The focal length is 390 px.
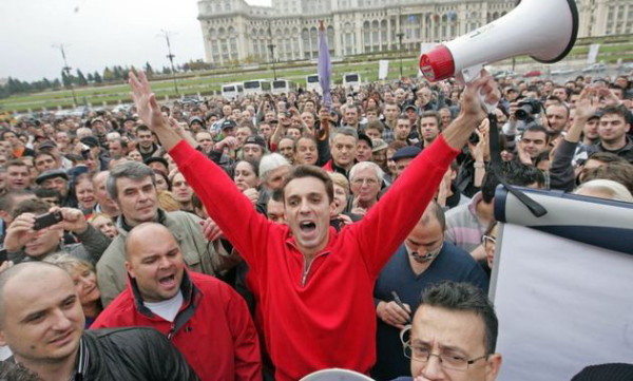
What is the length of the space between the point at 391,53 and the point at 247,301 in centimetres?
6973

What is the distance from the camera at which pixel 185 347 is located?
85.3 inches

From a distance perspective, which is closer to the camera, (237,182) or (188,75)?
(237,182)

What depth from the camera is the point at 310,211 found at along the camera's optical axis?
2.02 metres

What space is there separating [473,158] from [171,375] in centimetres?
437

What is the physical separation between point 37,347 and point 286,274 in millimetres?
1103

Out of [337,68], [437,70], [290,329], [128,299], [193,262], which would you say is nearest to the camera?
[437,70]

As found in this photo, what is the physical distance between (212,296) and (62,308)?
0.77 m

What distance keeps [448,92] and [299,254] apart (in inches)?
714

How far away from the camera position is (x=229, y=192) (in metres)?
2.07

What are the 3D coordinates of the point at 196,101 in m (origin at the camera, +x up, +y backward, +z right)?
(6.54, -28.89, -8.84)

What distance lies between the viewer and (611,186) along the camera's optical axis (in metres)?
2.49

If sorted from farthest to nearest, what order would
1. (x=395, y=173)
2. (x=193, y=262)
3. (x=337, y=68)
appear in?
(x=337, y=68)
(x=395, y=173)
(x=193, y=262)

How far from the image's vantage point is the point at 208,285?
2348mm

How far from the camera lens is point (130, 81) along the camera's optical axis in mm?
2312

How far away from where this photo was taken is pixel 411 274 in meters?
2.37

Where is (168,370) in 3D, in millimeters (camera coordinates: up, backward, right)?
(-882, -1915, -725)

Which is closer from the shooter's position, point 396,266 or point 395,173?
point 396,266

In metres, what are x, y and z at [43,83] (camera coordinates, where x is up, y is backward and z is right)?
(19.73, -72.50, -50.50)

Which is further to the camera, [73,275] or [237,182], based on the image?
[237,182]

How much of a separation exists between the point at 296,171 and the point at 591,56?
27833mm

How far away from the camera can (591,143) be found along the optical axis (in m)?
5.46

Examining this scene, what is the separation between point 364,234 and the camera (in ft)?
6.43
